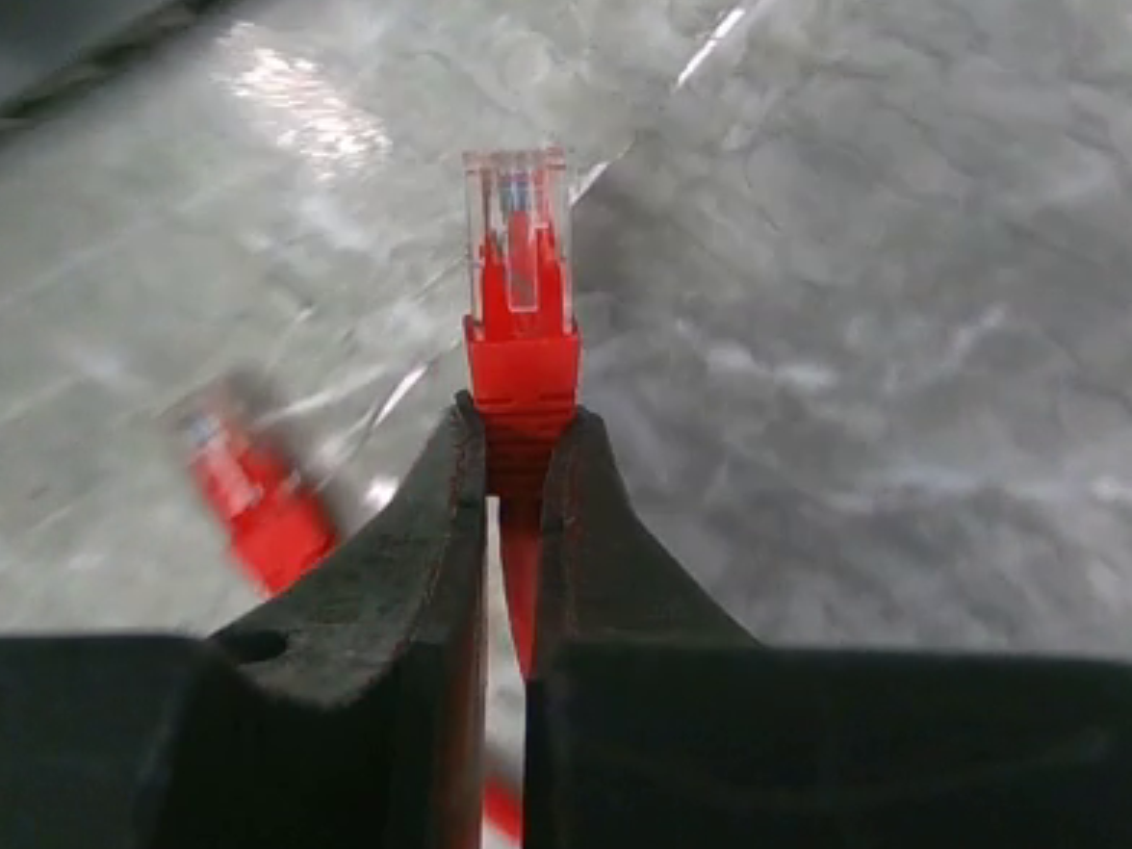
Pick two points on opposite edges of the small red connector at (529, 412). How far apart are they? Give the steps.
Physical size ≈ 1.1 cm
Edges: (483, 412), (573, 412)
Size in pixels = 573 - 483 = 90 px
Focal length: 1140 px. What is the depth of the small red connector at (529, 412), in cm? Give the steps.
Distance from the camera = focal length × physical size / size in pixels = 1140 × 1.1 / 90 = 13.9 cm
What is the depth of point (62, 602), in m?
0.19
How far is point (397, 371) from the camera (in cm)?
16.7
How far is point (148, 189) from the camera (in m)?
0.16
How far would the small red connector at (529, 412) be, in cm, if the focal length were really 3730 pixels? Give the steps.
Distance from the camera = focal length × physical size / size in pixels = 3730 × 1.1 / 90 = 45.6 cm
